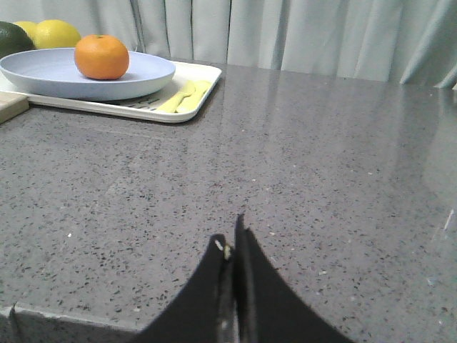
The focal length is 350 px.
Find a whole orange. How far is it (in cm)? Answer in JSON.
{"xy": [101, 53], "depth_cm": 47.4}
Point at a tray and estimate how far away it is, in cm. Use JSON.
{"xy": [143, 110], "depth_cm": 40.1}
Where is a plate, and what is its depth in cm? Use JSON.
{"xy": [45, 71], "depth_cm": 51.7}
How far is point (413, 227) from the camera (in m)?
0.270
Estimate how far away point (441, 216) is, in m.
0.288
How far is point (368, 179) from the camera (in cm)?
33.3
